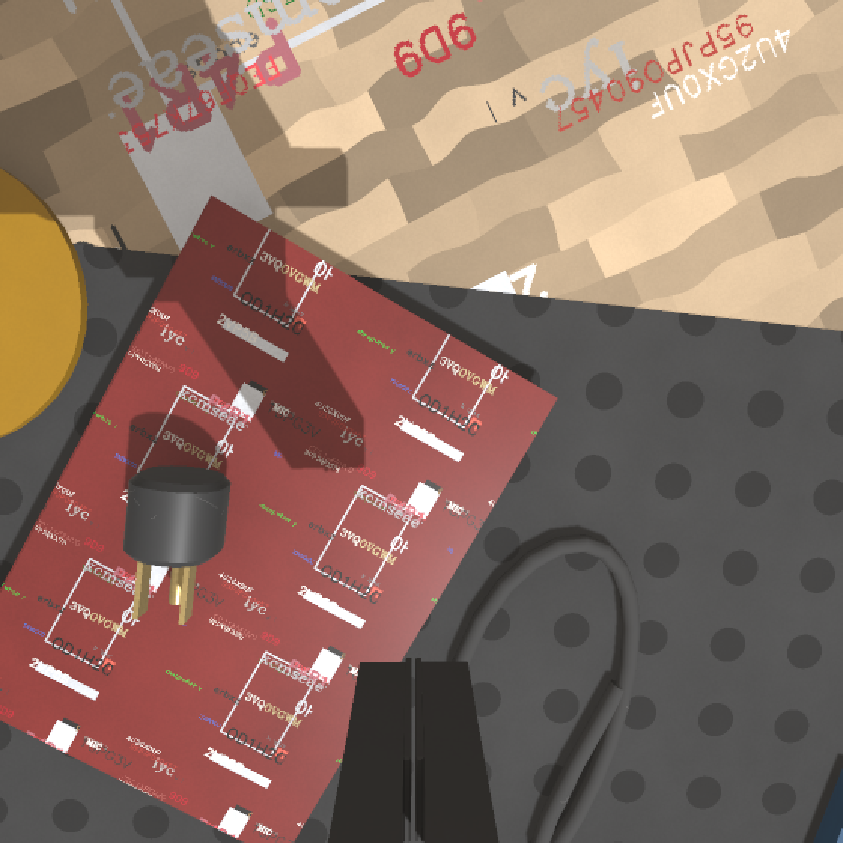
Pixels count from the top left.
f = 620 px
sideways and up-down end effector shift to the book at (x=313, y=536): 31 millimetres left; 13 millimetres up
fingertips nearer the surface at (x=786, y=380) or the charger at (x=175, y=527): the charger at (x=175, y=527)
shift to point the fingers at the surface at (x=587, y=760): 61 millimetres right; 73 millimetres down
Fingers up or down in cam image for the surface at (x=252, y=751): down
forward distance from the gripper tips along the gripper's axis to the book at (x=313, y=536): 66 millimetres
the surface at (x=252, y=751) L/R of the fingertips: left
